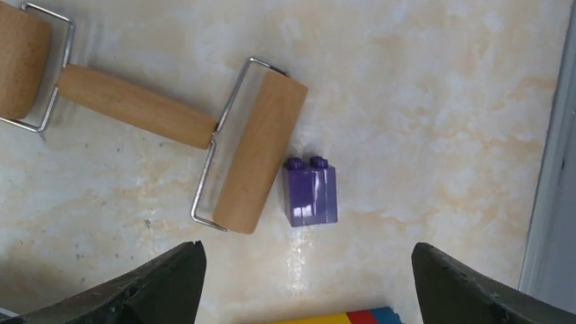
1. Taking image rows numbered from the bottom, is the row of the roller at <11, 52> minus the row of the purple block at <311, 205> negative or positive?
positive
2. From the camera's spot, on which side of the purple block at <311, 205> should I tell someone to look for the roller at <11, 52>, left or right?
left
3. If the robot clears objects from left to right in the image, which does it pick first, the roller at <11, 52> or the purple block at <311, 205>?
the roller
